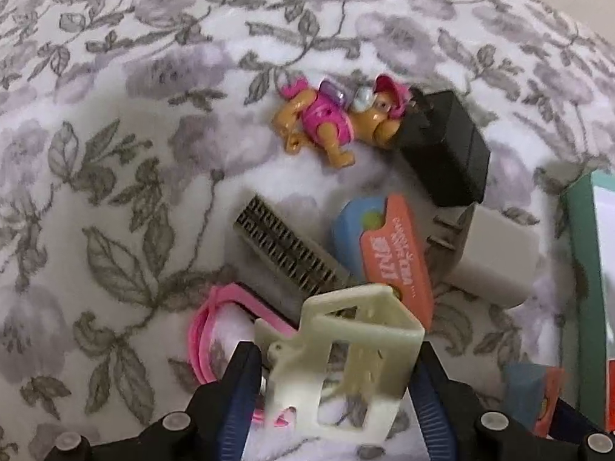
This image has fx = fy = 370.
Suppose a bug flipped the camera feed horizontally. Would the cream connector block seen at (384,336) then show up to the left or right of the white charger?
Answer: right
With one ping from a sonar on the camera, would it pick up the echo off the white charger after the one off the cream connector block seen at (384,336)?
Answer: yes
Hauling the cream connector block seen at (384,336) over to the white charger, which side of the cream connector block seen at (384,336) is the trailing side, right or left?
Answer: left
Reading the image line by line, starting at the top like a page of text, which of the cream connector block seen at (384,336) or the white charger comes earlier?
Answer: the white charger
If someone viewed this photo upside down, would the white charger look lower than the cream connector block seen at (384,336) to them?
Answer: yes
If you moved straight from the lens to each object at the same pace, which trip, to the cream connector block seen at (384,336) or the white charger, would be slower?
Answer: the white charger
